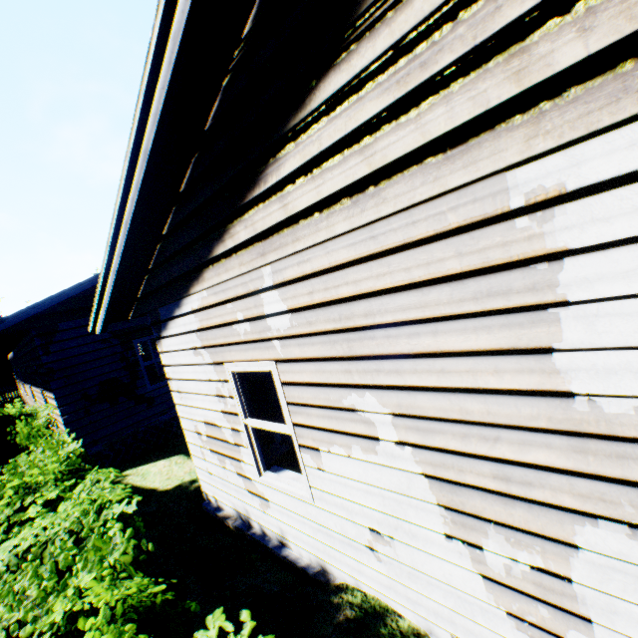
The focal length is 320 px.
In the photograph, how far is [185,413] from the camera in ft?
17.3

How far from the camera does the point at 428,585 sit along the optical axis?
261 centimetres

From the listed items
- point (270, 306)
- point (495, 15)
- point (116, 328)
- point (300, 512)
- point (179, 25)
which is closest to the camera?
point (495, 15)

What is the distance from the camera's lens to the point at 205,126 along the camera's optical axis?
3.07 meters

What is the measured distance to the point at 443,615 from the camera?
2.58 meters

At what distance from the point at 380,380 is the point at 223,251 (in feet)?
7.00

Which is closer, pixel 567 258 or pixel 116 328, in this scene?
pixel 567 258

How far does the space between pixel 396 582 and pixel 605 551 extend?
182 centimetres

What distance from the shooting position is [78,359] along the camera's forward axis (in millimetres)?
8523

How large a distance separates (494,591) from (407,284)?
87.0 inches

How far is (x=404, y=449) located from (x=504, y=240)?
1.63 m

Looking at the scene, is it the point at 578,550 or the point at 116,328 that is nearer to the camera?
the point at 578,550

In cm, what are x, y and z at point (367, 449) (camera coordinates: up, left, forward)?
(-110, -41, 269)

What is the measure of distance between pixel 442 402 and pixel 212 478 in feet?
14.7

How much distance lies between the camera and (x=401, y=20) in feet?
5.69

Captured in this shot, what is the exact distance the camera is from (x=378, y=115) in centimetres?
194

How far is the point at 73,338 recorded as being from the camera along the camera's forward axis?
27.9 ft

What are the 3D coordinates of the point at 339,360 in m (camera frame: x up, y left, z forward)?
(-0.34, -0.17, 2.66)

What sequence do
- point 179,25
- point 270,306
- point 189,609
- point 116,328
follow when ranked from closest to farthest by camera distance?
point 189,609 → point 179,25 → point 270,306 → point 116,328

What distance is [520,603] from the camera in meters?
2.10

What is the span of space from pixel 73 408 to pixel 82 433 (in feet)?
2.31

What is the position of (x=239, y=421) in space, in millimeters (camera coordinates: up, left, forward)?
(-1310, 1016, 4090)

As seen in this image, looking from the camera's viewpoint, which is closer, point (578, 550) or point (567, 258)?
point (567, 258)
